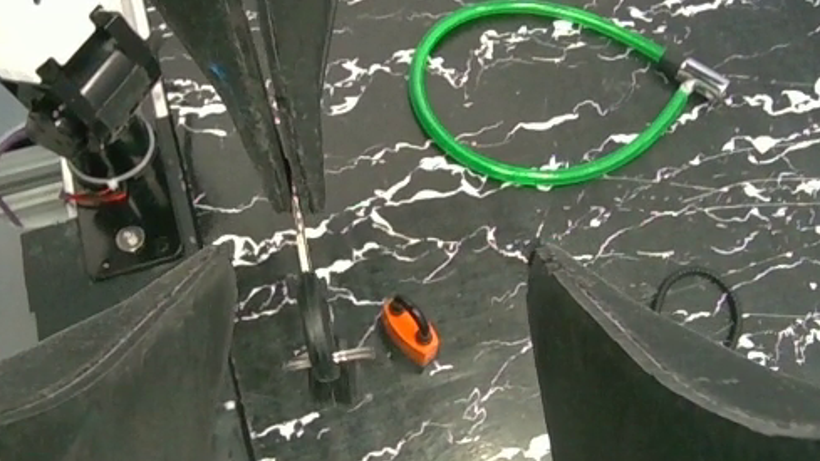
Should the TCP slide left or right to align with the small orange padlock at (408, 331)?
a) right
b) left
a
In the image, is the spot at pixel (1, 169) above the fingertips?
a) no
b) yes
b
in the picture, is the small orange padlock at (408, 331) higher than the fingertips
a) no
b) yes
a
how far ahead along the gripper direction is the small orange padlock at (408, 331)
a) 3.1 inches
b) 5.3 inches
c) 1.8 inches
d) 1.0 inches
b
